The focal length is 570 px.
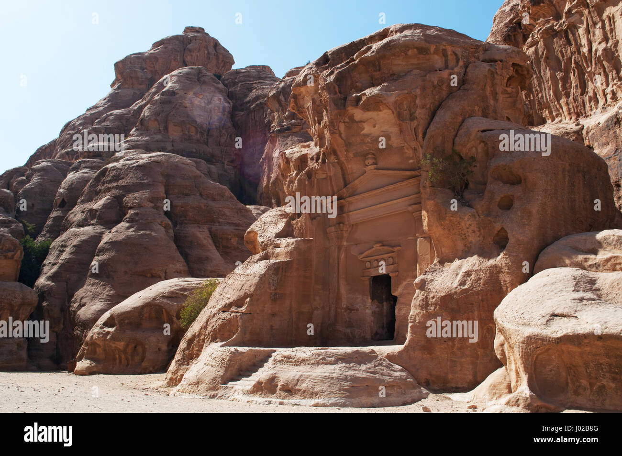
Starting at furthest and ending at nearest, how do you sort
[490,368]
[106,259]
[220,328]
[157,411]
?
[106,259] > [220,328] > [490,368] > [157,411]

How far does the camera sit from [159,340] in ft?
76.5

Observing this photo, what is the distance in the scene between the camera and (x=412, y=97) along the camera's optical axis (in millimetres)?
16516

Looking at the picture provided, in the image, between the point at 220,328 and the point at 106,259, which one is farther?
the point at 106,259

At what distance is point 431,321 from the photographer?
13609 mm

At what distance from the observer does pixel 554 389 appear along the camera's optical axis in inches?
394

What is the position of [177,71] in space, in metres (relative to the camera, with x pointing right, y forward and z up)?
(-12.93, 54.94, 15.13)

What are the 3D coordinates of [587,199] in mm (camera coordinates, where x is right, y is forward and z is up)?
(6637, 13625, 677)

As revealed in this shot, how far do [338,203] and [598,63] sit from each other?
1790 cm

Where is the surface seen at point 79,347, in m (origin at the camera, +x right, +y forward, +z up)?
(-12.26, 30.11, -6.31)

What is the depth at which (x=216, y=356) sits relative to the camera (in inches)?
569

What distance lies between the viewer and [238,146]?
174 ft

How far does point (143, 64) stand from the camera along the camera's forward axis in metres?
65.9

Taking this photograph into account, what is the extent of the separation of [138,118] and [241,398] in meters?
47.7

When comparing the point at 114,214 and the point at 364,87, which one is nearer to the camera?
the point at 364,87

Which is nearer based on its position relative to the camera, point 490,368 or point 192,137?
point 490,368

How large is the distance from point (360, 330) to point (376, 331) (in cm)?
51

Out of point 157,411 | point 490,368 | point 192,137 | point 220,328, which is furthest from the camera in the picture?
point 192,137

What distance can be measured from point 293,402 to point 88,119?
56.4 m

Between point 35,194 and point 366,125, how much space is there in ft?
119

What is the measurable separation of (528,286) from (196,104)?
4617 centimetres

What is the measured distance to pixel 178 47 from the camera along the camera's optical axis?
66.8 m

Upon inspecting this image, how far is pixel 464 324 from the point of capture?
42.9 ft
